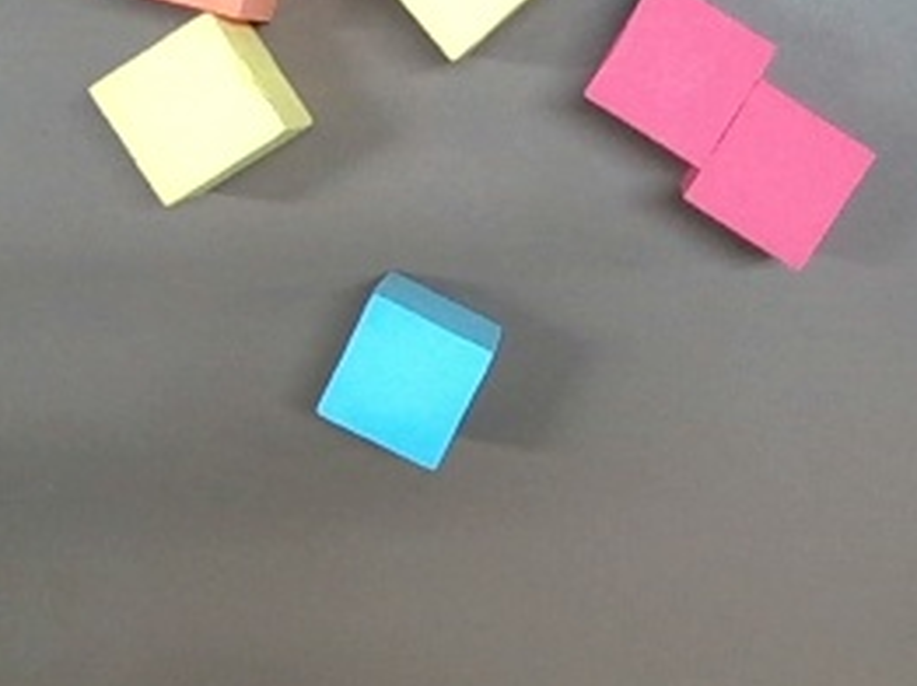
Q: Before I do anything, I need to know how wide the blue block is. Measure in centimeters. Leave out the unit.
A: 6.2
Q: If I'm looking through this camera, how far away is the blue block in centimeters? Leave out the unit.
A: 58.9
